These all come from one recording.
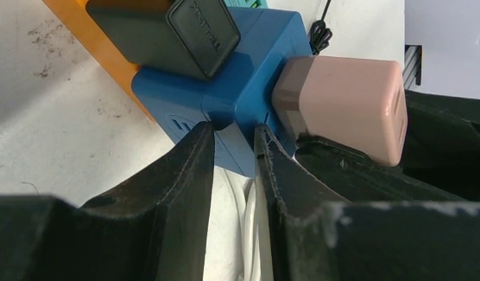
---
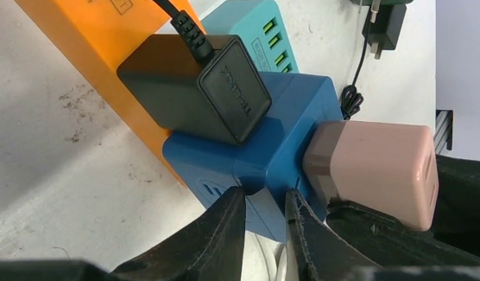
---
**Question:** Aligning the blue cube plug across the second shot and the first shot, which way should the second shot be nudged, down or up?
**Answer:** up

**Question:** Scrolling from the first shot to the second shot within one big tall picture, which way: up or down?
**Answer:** up

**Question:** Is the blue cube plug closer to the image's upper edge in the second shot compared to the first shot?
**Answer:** no

